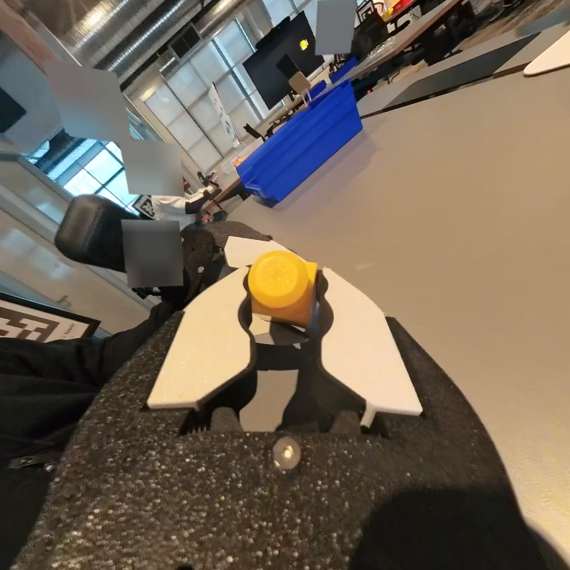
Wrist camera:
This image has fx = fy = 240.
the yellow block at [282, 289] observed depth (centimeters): 10.3
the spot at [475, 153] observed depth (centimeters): 25.7
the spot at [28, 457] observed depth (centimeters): 21.5
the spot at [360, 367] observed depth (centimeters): 7.1
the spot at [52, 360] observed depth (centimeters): 31.9
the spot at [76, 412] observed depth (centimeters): 27.1
